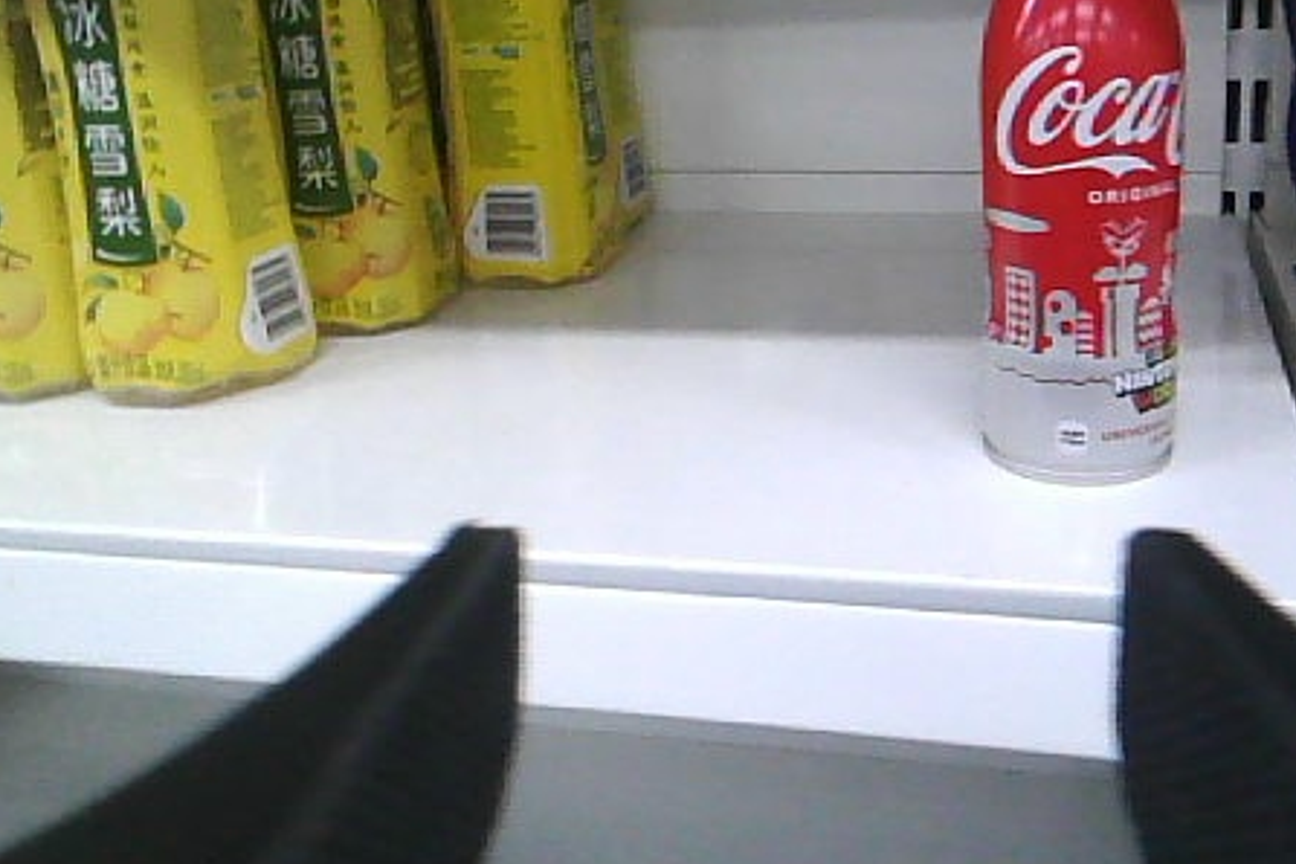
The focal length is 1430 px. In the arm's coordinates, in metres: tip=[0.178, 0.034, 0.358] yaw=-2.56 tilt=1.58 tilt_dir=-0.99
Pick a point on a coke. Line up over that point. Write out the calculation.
Coke: at (1080, 117)
Where the gripper would land: below the picture
Error right in the picture ≈ 0.063 m
Error up in the picture ≈ 0.239 m
Picture right, in the arm's axes = (cos(yaw), sin(yaw)) = (cos(-2.56), sin(-2.56)) = (-0.836, -0.549)
Picture up, in the arm's axes = (-sin(yaw), cos(yaw)) = (0.549, -0.836)
Move = error right * picture right + error up * picture up = 0.063 * (-0.836, -0.549) + 0.239 * (0.549, -0.836) = (0.079, -0.234) m
Goal = tip + move = (0.178, 0.034) + (0.079, -0.234) = (0.257, -0.200) m
Distance to move = sqrt(0.079^2 + (-0.234)^2) = 0.247 m
Already lined up (within 0.02 m)? 0.247 >= 0.02, so no
